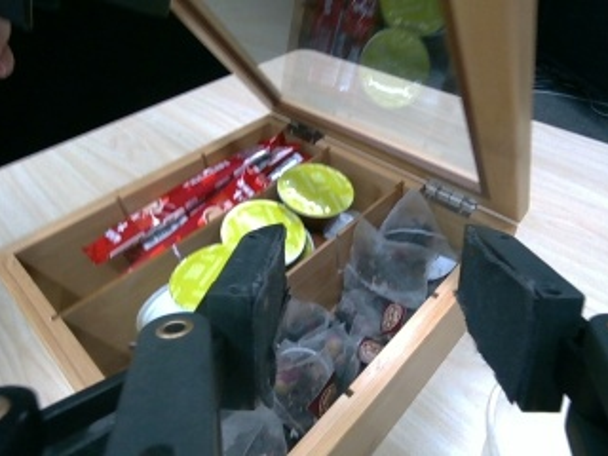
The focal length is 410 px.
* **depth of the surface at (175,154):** 46.9 cm
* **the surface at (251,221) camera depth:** 26.9 cm
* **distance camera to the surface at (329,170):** 30.1 cm
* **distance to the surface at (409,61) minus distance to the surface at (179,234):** -8.8 cm
